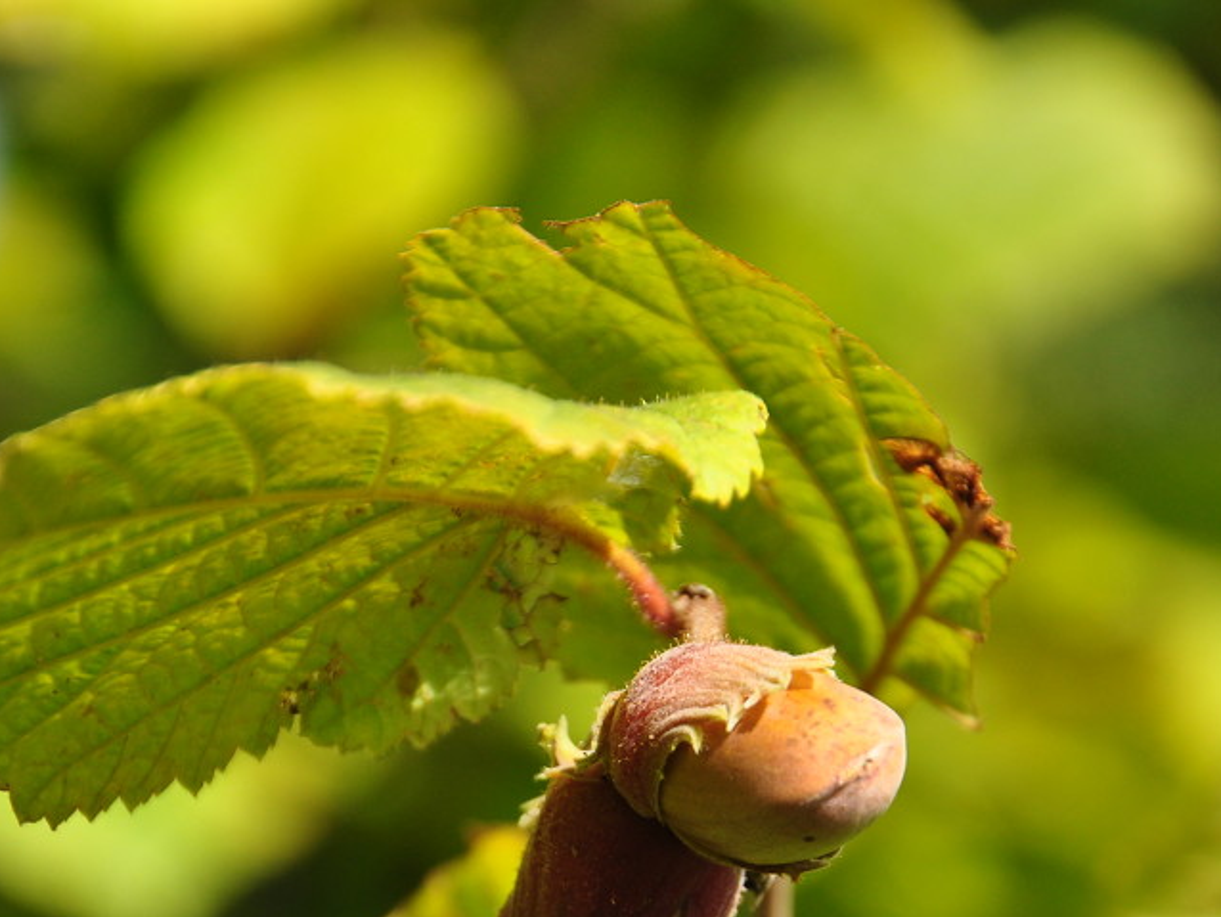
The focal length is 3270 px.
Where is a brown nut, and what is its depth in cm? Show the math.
Position in the image: (753, 755)
Endpoints: (603, 724), (900, 783)
Apparent span = sqrt((900 - 603)^2 + (783 - 724)^2) = 303 px
Physical span ≈ 2.0 cm
Distance from the camera = focal length * physical span / apparent span = 3270 * 2.0 / 303 = 21.6 cm
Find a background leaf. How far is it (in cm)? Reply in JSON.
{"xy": [222, 586], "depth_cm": 23.6}
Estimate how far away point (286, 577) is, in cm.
23.6
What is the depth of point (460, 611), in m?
0.245
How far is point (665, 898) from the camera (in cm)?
22.7
